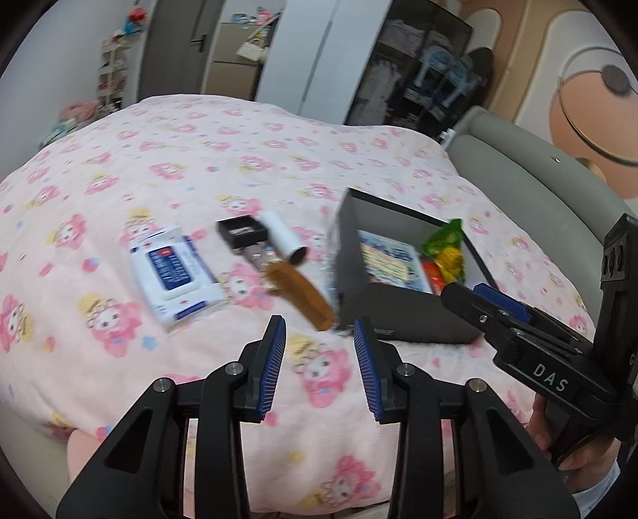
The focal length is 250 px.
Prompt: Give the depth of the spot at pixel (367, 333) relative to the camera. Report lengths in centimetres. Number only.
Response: 10.3

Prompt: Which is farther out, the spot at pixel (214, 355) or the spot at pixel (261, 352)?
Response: spot at pixel (214, 355)

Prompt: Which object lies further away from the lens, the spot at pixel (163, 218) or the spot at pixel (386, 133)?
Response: spot at pixel (386, 133)

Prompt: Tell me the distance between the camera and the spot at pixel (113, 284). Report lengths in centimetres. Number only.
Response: 24.4

